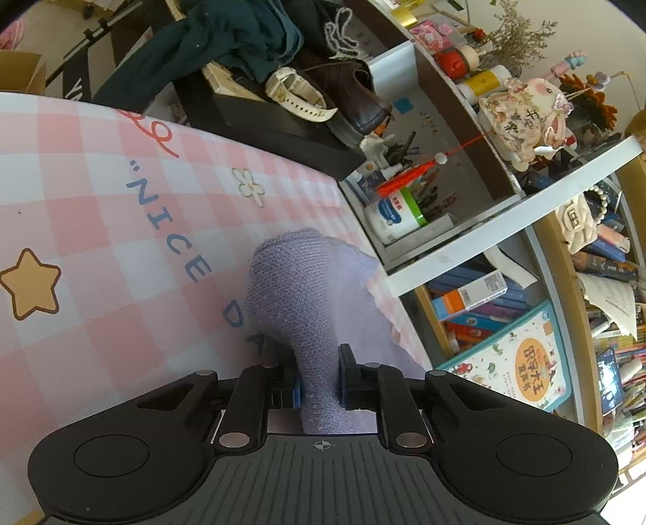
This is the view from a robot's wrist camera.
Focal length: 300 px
Please report the distance between the lens and point (x=243, y=218). Roughly is fine. Don't use digits.
Twenty centimetres
Please report the distance between the lens and point (x=97, y=226). Roughly is fine. Don't use digits.
Ten centimetres
Please report the distance between the lens and point (x=504, y=177). Roughly is fine. Don't use digits.
Fifty centimetres
Please report the distance between the lens and point (x=458, y=118). Roughly is fine. Don't use digits.
Fifty-six centimetres
Please report the distance between the lens and point (x=107, y=215). Roughly is fine. Don't use digits.
Ten centimetres
Please report the distance between the lens and point (x=243, y=411). Roughly is fine. Don't use digits.
Seven centimetres
